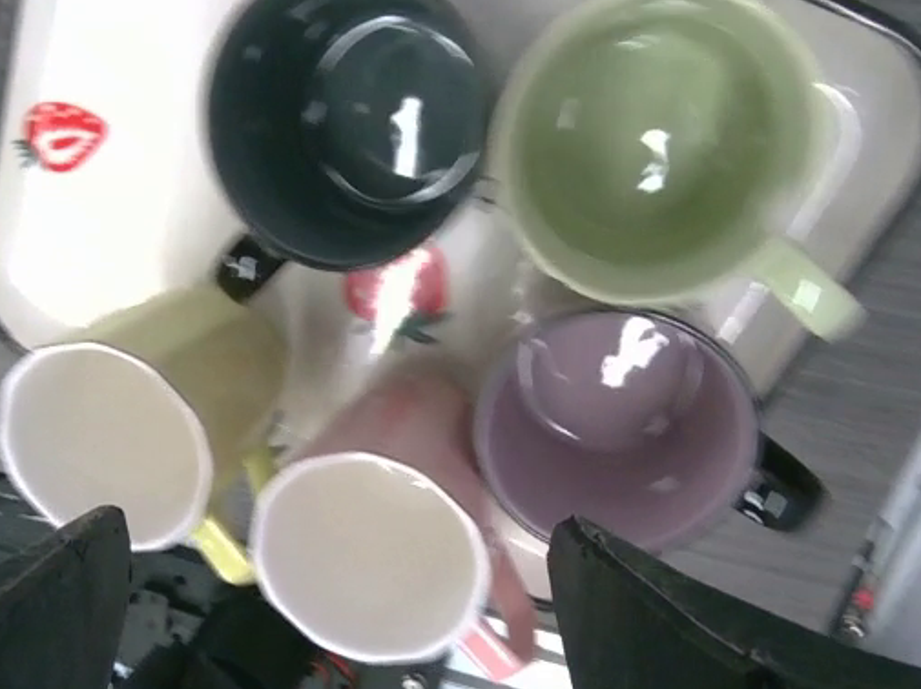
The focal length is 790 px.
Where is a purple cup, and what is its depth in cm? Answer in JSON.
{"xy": [622, 442], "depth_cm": 31.3}
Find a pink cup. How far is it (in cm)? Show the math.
Location: (376, 545)
Opposite edges: (258, 582), (490, 512)
Apparent span = √((490 - 258)² + (582 - 512)²) = 242 px
Real span ≈ 8.4 cm
Distance = focal length × real span / apparent span = 790 × 8.4 / 242 = 27.4 cm
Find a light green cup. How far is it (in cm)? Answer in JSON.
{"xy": [661, 130], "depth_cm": 28.7}
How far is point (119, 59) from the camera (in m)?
0.337
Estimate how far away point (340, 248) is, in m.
0.264
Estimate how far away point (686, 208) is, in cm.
28.3
